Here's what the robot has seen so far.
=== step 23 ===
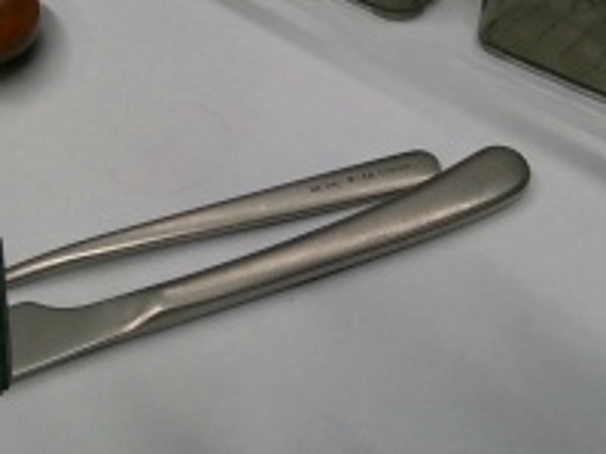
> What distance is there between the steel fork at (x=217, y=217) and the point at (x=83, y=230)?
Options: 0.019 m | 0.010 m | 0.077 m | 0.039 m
0.039 m
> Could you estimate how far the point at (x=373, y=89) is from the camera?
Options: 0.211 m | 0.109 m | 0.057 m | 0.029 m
0.211 m
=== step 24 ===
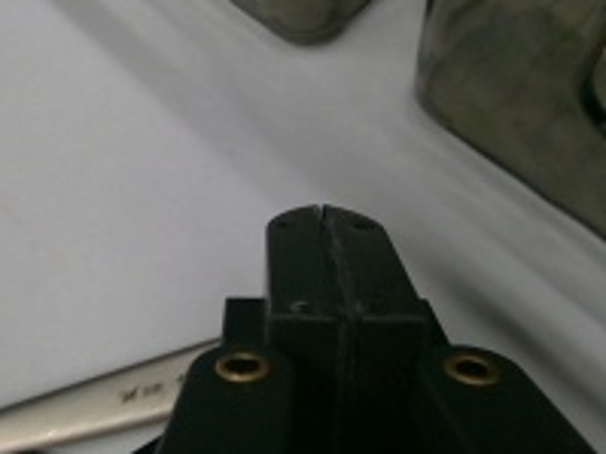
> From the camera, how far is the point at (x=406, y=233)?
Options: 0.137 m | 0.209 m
0.137 m
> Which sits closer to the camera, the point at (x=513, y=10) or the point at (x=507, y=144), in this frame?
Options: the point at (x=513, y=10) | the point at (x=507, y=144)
the point at (x=513, y=10)
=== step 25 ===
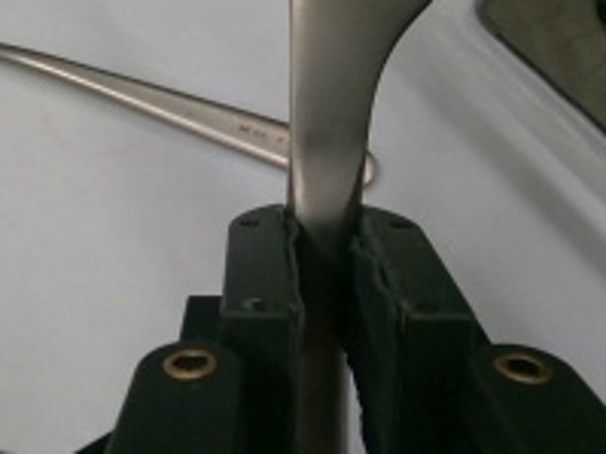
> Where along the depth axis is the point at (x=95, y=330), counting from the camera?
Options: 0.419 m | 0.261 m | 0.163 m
0.163 m
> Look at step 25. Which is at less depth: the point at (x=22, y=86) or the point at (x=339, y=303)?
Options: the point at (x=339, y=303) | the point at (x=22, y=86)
the point at (x=339, y=303)
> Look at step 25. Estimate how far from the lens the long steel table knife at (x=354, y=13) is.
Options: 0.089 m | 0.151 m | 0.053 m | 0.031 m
0.089 m
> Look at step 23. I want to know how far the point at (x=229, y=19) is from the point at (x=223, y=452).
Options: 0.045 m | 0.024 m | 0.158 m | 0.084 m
0.158 m
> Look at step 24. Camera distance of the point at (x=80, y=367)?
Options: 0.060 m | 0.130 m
0.130 m
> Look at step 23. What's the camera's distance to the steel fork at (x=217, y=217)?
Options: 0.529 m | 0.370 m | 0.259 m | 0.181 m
0.181 m
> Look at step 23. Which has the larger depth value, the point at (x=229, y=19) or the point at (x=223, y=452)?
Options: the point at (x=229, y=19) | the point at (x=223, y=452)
the point at (x=229, y=19)
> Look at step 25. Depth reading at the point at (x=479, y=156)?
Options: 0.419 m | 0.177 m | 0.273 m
0.177 m
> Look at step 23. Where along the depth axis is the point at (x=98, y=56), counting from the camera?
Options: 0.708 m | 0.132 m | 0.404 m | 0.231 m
0.231 m
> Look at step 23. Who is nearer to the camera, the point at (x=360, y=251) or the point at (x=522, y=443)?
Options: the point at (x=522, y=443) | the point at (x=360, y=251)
the point at (x=522, y=443)
